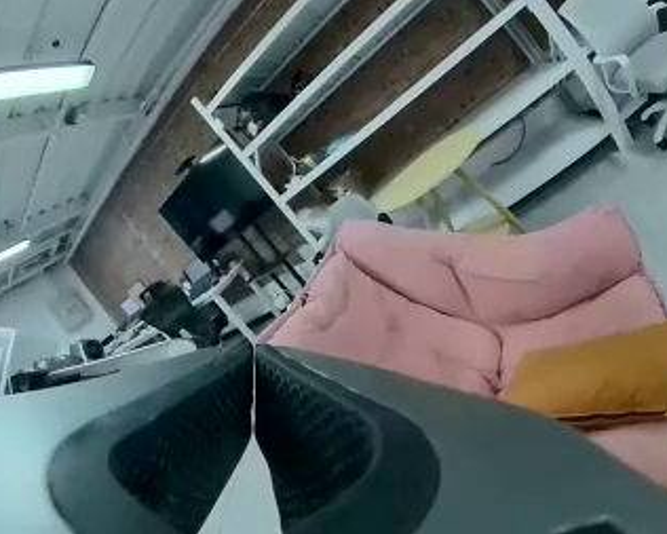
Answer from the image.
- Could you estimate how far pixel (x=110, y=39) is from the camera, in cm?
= 160
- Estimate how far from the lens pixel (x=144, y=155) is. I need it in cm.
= 292
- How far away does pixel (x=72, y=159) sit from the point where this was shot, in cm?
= 252
